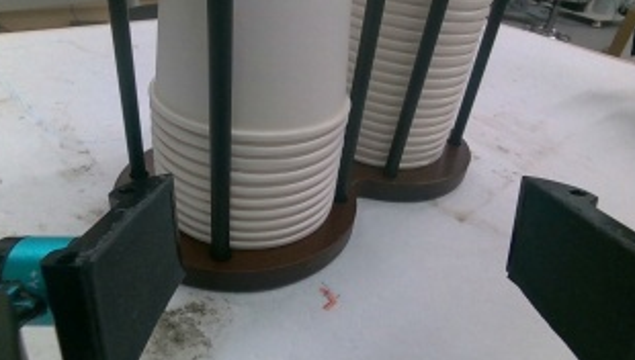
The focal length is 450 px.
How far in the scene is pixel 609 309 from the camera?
0.249ft

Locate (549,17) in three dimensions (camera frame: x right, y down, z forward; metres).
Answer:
(1.684, -1.180, 3.298)

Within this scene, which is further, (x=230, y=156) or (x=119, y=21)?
(x=119, y=21)

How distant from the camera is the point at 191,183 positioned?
0.157 m

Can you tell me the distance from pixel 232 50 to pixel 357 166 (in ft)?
0.378

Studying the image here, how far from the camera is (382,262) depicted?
19.1 centimetres

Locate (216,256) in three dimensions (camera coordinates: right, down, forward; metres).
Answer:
(-0.037, 0.028, 0.161)

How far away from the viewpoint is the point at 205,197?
0.157 meters

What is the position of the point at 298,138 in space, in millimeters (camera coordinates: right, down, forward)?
(-7, -14, 150)

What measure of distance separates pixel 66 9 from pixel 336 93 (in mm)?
1905

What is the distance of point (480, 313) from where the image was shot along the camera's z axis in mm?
174

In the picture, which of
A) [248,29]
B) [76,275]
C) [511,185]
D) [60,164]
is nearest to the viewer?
[76,275]

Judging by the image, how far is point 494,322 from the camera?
0.560 feet

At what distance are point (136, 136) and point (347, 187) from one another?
0.094 m

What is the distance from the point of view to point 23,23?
1.530 m

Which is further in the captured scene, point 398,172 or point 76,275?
point 398,172

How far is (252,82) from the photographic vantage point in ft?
0.450

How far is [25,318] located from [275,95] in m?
0.093

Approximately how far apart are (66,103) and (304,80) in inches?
7.97

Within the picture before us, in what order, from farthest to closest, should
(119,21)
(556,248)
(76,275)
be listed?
1. (119,21)
2. (556,248)
3. (76,275)

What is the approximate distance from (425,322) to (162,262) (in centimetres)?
10.9

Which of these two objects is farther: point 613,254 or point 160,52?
point 160,52

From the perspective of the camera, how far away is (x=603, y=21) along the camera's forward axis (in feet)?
12.644
